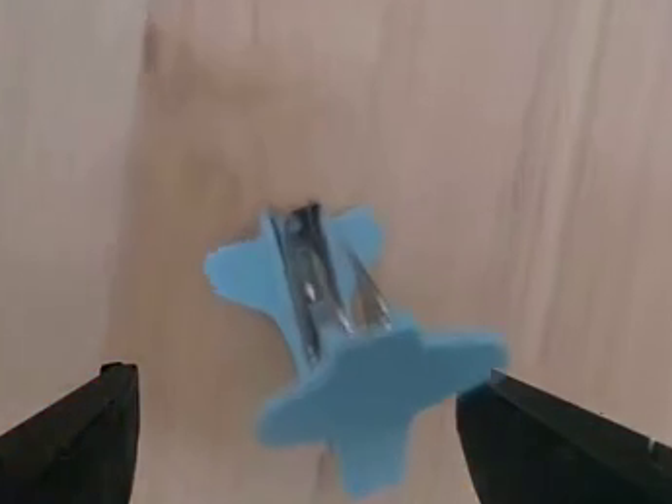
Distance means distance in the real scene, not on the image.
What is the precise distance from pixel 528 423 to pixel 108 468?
0.057m

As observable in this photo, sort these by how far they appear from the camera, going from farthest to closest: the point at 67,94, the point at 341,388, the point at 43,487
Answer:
the point at 67,94, the point at 341,388, the point at 43,487

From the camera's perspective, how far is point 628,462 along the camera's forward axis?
7.4 centimetres

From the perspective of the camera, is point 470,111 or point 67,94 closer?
point 67,94

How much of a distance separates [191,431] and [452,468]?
61 millimetres

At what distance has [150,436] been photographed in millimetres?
127

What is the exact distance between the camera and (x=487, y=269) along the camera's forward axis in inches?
5.76

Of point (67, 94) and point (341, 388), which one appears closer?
point (341, 388)

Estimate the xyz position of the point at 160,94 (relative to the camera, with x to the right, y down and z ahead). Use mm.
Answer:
(-35, -32, 124)

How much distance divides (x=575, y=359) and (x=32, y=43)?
0.136 meters

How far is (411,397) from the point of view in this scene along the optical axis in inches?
3.93

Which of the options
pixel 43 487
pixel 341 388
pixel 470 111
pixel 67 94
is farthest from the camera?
pixel 470 111

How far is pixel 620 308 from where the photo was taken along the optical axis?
15.6 centimetres

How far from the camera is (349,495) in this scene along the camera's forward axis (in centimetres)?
13.9

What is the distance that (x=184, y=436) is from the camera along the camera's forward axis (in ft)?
0.424

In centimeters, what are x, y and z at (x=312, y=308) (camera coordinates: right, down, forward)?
(-0.5, 1.1, 12.6)

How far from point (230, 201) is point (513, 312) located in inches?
2.70

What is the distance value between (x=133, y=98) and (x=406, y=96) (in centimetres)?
5.7

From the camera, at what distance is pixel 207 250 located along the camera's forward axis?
0.128 meters

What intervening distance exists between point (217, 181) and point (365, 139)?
3.3cm

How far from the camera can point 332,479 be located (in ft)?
0.456

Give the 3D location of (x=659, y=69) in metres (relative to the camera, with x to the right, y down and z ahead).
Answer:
(0.072, -0.041, 0.155)
